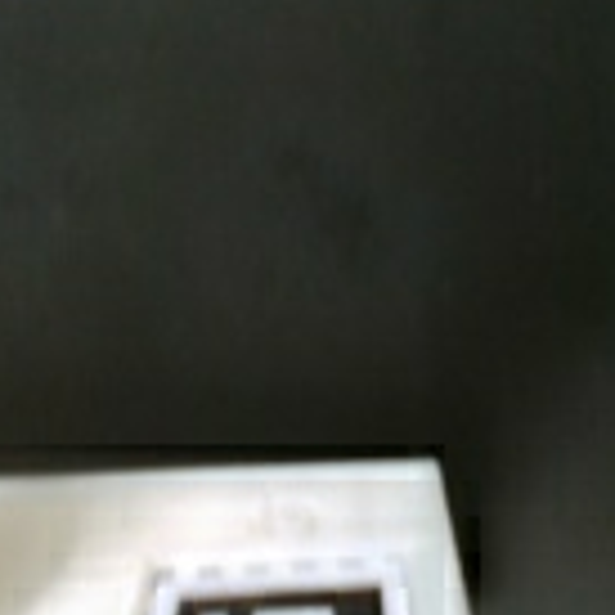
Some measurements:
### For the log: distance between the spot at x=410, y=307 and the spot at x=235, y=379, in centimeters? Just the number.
2.4

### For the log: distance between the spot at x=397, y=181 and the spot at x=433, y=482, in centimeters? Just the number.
2.2

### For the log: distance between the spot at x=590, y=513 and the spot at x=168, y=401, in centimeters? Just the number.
5.8

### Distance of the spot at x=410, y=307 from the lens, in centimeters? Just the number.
9.2

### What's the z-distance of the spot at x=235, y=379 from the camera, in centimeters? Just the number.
9.6

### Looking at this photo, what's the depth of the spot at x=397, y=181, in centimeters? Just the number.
9.0

